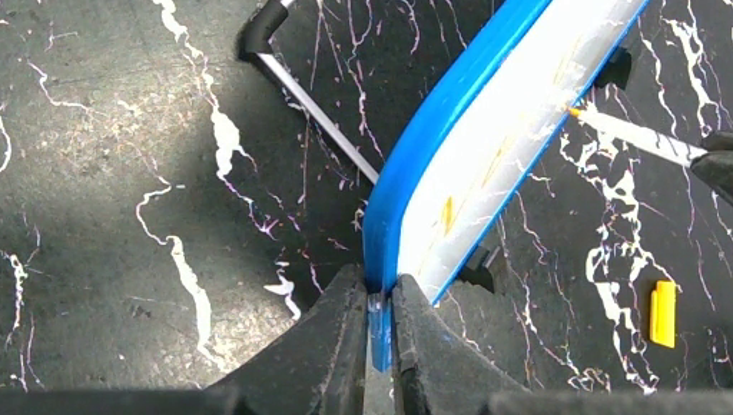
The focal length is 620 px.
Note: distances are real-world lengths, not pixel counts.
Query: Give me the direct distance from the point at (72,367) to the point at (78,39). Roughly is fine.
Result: About 13 centimeters.
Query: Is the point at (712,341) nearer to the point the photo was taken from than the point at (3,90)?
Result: No.
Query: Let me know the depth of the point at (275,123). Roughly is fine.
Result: About 28 centimeters.
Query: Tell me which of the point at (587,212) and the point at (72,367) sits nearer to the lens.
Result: The point at (72,367).
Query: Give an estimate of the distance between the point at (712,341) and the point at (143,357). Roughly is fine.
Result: About 37 centimeters.
